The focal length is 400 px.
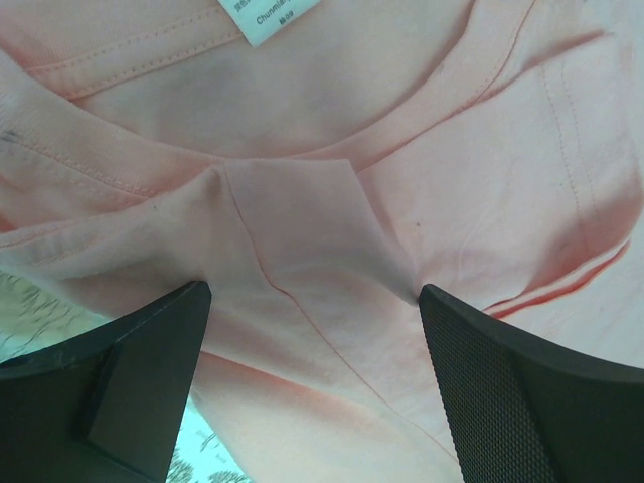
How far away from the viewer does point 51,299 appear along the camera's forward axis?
0.139 metres

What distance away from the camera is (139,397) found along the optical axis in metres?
0.095

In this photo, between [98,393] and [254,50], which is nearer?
[98,393]

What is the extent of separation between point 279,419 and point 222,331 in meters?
0.053

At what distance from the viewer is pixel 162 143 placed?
130mm

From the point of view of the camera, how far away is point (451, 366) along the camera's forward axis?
11.5 cm

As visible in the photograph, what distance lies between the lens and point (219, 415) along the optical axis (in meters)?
0.166

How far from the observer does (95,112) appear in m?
0.124

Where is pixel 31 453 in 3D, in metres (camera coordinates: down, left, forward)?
(0.034, 0.046, 0.063)

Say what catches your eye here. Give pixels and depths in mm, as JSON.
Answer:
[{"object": "neckline", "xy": [403, 125], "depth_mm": 145}, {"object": "white label", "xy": [272, 20], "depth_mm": 124}]

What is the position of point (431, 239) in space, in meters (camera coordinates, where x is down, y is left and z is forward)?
(-0.002, -0.047, 0.159)

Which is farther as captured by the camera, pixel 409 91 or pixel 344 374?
pixel 344 374

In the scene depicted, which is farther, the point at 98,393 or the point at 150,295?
the point at 150,295

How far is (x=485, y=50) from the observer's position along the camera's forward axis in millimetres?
142

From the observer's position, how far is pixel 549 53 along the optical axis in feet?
0.487

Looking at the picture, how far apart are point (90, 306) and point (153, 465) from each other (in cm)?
6.1

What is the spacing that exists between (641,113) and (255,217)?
0.166 m

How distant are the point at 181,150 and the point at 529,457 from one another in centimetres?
12.5
